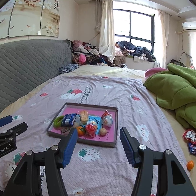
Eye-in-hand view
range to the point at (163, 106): 21 inches.
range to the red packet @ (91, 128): 13 inches.
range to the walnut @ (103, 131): 14 inches.
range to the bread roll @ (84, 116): 17 inches.
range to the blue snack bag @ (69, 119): 14 inches.
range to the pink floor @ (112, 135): 14 inches.
